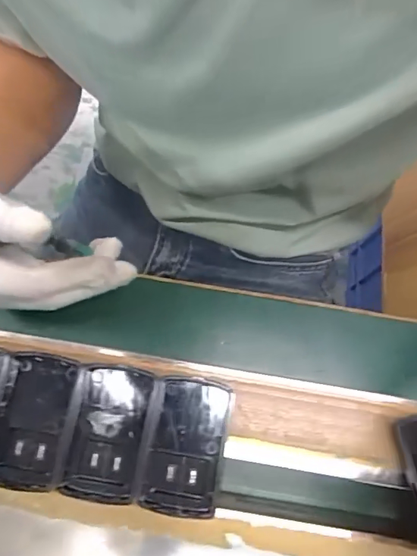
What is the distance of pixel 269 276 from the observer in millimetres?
480

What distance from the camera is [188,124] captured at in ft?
1.012

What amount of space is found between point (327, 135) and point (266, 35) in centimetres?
7.8

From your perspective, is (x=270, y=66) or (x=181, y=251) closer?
(x=270, y=66)

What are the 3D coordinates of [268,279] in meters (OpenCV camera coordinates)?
(0.066, 0.001, 0.480)

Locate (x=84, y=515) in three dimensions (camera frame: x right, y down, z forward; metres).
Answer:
(-0.066, 0.127, 0.232)

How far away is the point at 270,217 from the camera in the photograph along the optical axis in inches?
16.41

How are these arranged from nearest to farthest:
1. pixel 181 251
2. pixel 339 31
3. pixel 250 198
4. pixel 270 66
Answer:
pixel 339 31, pixel 270 66, pixel 250 198, pixel 181 251

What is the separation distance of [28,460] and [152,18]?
24.2cm

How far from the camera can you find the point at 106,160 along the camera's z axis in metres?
0.476

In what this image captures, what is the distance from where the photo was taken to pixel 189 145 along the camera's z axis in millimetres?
331

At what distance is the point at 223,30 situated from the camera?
21.3 cm

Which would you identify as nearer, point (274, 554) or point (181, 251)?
point (274, 554)

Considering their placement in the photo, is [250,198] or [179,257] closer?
[250,198]

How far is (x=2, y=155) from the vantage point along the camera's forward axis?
1.141 feet

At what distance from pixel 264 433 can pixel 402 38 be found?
209 millimetres

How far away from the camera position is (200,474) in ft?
0.792

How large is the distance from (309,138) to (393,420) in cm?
17.4

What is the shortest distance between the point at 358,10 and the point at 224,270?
314 millimetres

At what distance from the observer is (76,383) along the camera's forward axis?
9.78 inches

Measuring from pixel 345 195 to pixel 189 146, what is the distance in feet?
0.498

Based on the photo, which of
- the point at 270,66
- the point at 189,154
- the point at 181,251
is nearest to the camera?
the point at 270,66

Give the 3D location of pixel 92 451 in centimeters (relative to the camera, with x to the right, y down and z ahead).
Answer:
(-6.5, 9.7, 24.4)
